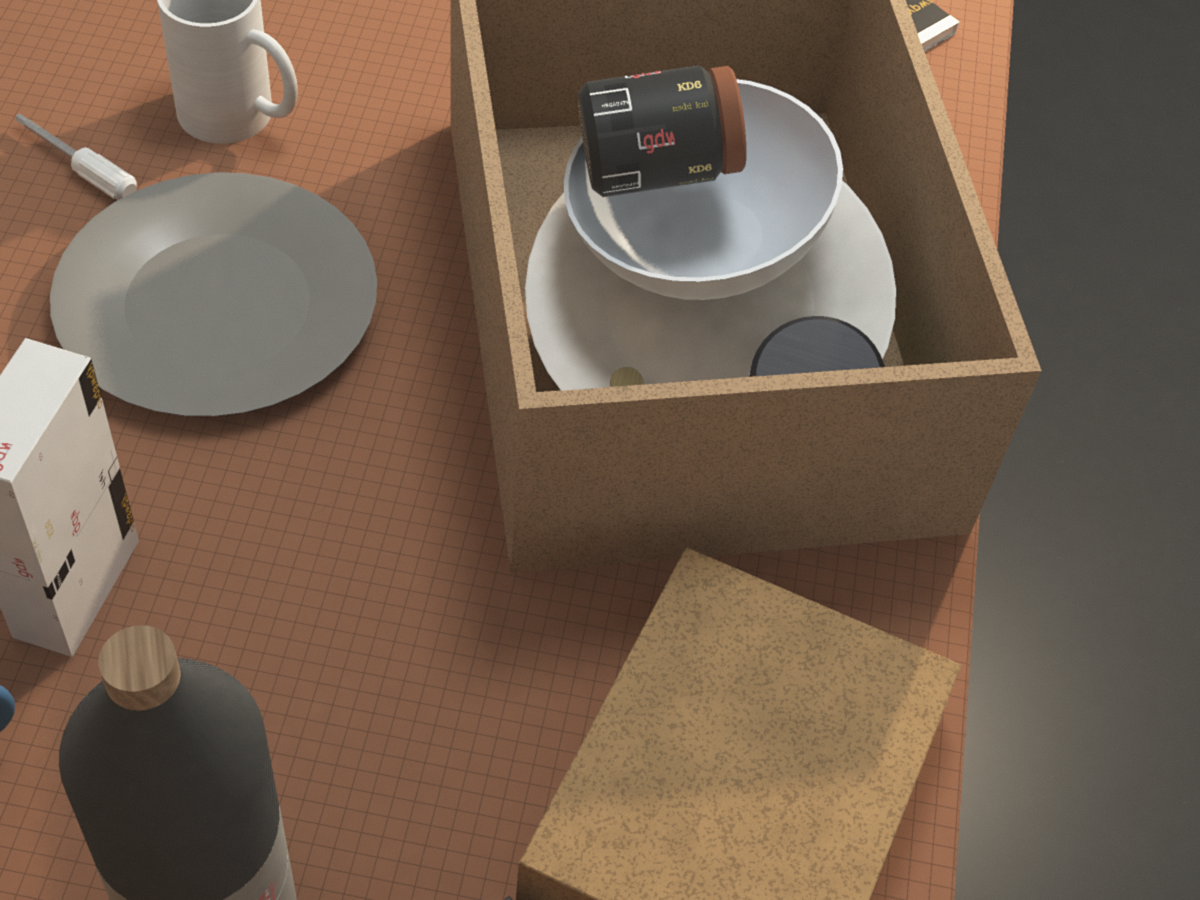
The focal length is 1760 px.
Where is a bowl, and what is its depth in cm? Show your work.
Position in the image: (720, 210)
Edge pixels: (586, 243), (838, 149)
Size in pixels = √((838 − 586)² + (243 − 149)²) = 269 px
True size ≈ 17.4 cm
Depth = focal length × true size / size in pixels = 1760 × 17.4 / 269 = 113.8 cm
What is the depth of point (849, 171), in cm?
131.2
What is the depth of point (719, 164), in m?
1.12
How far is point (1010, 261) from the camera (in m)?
2.48
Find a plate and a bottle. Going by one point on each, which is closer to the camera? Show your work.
Plate: pixel (214, 293), depth ≈ 121.3 cm
Bottle: pixel (174, 779), depth ≈ 72.8 cm
Comparison: 72.8 < 121.3
Answer: bottle
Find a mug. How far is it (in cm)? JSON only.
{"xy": [223, 68], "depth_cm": 124.7}
